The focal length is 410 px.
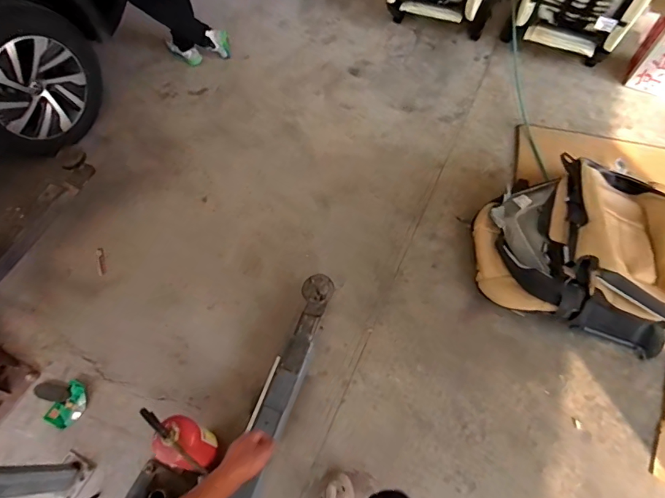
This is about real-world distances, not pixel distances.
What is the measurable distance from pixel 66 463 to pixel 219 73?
1965mm

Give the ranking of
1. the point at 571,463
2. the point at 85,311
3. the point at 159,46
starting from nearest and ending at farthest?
the point at 571,463, the point at 85,311, the point at 159,46

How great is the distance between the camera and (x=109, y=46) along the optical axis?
7.018ft

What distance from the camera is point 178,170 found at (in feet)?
6.735

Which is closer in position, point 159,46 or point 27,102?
point 27,102

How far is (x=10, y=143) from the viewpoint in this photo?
5.933 ft

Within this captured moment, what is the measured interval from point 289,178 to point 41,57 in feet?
3.875

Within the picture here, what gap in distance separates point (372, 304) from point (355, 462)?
0.596 m

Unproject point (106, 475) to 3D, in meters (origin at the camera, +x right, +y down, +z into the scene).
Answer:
(-0.774, 0.776, 1.412)

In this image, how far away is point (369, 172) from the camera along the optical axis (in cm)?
201.6

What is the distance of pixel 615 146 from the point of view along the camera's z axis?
1.897 m

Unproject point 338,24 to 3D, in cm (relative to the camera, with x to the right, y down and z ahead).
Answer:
(3.9, -137.2, 251.6)

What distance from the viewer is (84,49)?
199.8 cm

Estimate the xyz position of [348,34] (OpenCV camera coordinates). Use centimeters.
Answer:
(9.4, -129.0, 247.2)

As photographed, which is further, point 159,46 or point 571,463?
point 159,46

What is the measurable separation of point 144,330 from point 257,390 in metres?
0.529

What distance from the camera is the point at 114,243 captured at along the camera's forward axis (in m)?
1.838

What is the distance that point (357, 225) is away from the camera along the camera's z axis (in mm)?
1918

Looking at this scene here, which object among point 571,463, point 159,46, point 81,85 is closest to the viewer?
point 571,463

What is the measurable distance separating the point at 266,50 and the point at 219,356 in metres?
1.795

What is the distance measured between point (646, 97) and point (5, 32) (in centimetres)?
295.0

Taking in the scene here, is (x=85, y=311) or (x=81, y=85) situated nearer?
(x=85, y=311)

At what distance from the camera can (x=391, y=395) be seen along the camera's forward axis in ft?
5.101
